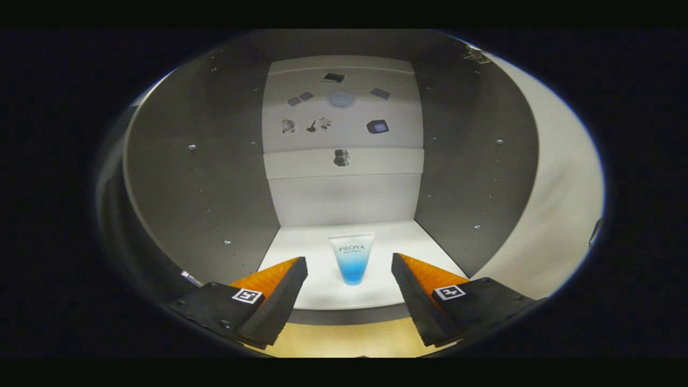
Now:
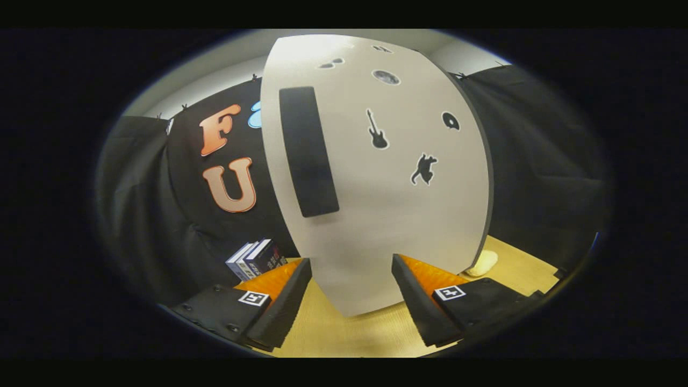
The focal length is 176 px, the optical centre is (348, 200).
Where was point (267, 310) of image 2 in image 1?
on the gripper
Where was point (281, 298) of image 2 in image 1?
on the gripper
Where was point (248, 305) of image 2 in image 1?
on the gripper
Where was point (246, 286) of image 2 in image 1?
on the gripper
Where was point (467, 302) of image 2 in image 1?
on the gripper
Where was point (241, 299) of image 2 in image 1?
on the gripper
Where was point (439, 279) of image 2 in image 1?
on the gripper
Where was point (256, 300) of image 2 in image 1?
on the gripper
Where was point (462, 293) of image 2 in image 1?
on the gripper
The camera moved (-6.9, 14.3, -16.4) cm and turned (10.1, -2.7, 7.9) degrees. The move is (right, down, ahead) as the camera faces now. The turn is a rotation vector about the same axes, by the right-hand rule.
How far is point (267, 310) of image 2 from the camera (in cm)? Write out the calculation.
In image 1: it moves with the camera, so can't triangulate
Depth: about 6.8 cm
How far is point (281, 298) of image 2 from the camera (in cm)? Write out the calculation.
In image 1: it moves with the camera, so can't triangulate
Depth: about 8.5 cm
